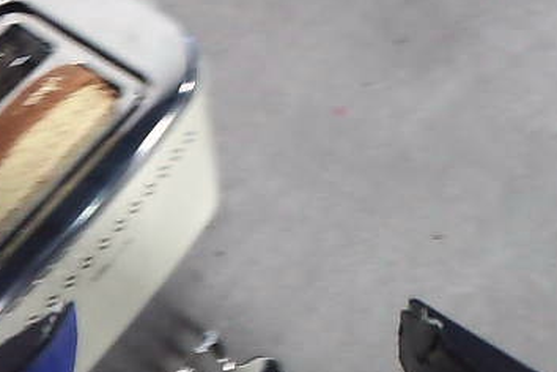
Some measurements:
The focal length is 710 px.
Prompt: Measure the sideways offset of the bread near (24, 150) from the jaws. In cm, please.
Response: left: 10.0 centimeters

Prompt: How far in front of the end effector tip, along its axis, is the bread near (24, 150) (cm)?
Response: 20.2 centimeters

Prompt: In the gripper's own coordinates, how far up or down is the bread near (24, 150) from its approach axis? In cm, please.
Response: down: 3.1 centimeters

